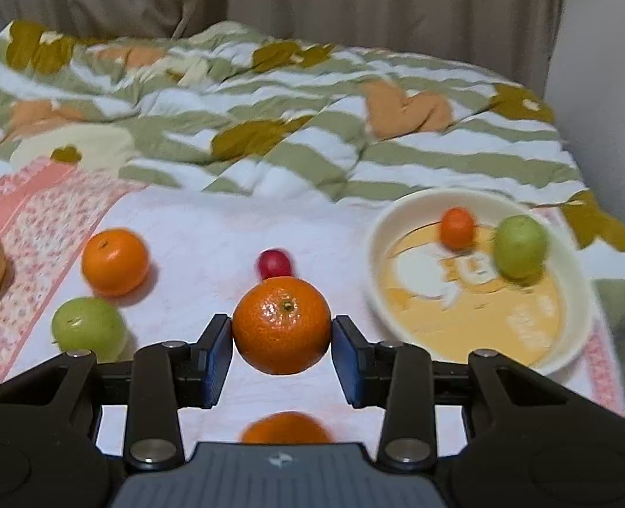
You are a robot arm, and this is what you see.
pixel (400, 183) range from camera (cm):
77.6
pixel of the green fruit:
(520, 245)
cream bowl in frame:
1
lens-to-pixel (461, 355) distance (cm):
30.3
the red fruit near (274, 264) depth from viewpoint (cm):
34.0
